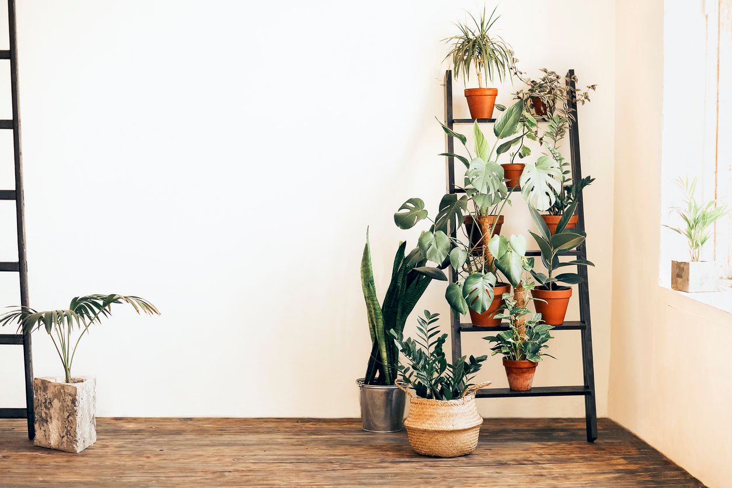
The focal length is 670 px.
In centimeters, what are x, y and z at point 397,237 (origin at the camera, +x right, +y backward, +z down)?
(17, -362, -3)

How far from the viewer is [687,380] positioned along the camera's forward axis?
9.36ft

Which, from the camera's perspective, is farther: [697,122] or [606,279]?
[606,279]

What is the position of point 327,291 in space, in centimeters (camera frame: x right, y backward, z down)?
(-21, -364, 26)

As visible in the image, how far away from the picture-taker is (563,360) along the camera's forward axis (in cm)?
366

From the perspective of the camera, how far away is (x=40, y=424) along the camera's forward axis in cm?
312

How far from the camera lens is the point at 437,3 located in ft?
11.6

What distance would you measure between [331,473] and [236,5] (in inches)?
94.0

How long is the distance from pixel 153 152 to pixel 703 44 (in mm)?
2740

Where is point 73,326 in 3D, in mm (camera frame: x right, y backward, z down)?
(-1577, -3625, 446)

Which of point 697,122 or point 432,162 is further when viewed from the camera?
point 432,162

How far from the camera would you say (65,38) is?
3.53 meters

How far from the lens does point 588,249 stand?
3.64 m

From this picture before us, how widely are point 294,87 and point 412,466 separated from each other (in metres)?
2.00

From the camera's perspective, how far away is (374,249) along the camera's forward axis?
3.63m

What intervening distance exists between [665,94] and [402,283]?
1.50m

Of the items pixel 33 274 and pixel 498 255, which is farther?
pixel 33 274

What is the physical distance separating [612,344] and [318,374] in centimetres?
160

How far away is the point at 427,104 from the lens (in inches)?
141

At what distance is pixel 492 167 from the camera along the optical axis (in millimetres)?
3062

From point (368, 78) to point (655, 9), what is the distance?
143 cm
